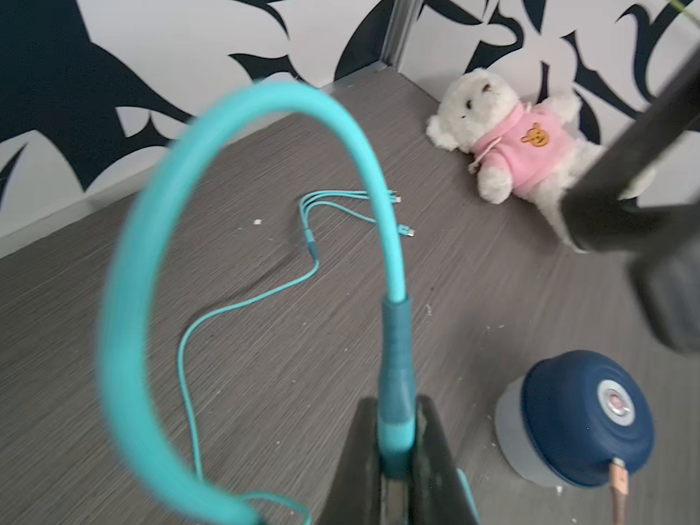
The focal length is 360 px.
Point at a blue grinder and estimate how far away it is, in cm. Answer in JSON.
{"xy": [583, 419], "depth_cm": 26.0}
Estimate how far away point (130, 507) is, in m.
0.24
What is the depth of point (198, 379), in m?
0.30
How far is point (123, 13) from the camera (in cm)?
31.9
